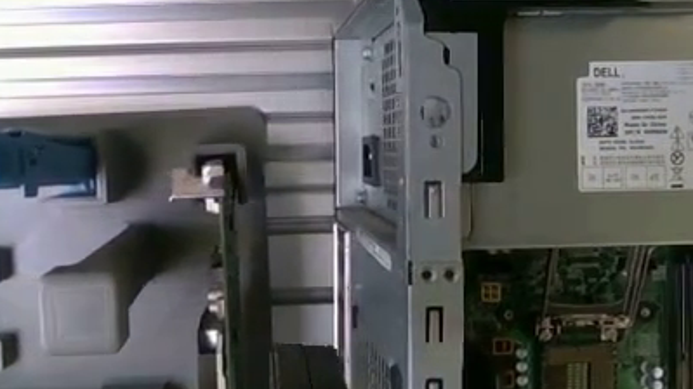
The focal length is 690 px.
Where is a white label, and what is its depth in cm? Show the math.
Pixel: (666, 125)
Endpoints: (692, 61), (692, 188)
Size in pixels = 188 − 61 = 127 px
True size ≈ 4.2 cm
Depth = focal length × true size / size in pixels = 690 × 4.2 / 127 = 22.8 cm
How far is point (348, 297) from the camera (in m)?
0.33
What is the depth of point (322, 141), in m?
0.38
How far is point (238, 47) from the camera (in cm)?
37.7
